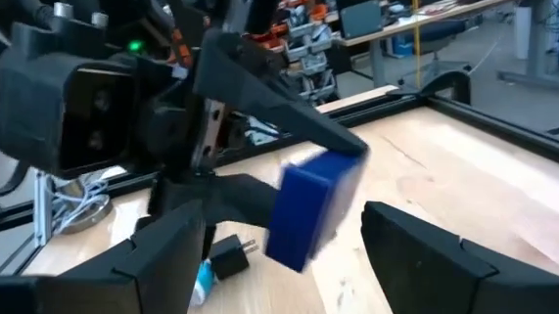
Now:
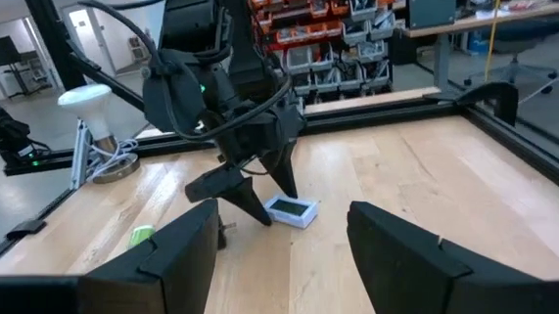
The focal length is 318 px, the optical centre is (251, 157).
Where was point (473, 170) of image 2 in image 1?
[457, 153]
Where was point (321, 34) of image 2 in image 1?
hidden
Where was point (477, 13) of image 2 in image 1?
[399, 19]
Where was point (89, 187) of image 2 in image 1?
[59, 239]
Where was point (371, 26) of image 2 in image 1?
[310, 40]
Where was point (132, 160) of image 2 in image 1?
[104, 203]
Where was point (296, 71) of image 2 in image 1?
hidden
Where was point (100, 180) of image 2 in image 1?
[71, 230]
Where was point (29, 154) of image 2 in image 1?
out of view
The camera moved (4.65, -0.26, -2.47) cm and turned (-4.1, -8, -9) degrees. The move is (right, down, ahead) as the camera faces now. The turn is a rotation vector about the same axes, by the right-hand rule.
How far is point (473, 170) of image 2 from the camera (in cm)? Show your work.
Same point in image 1: (457, 153)
Lens distortion: small
With the camera's turn undone = (457, 153) rotated by (4.1, 8, 9) degrees = (526, 168)
Shift in x = 526 − 473 = 53 px
Pixels from centre = 526 − 251 = 275 px
Depth = (focal length × move right − pixels from centre × move ahead) ÷ shift = (318 × 4.65 − 275 × (-2.47)) ÷ 53 = (1478.7 − (-679.25)) ÷ 53 = 2157.95 ÷ 53 = 40.7 cm
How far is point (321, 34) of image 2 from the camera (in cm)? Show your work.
Same point in image 1: hidden, so can't triangulate
Depth by eye ≈ 202.4 cm
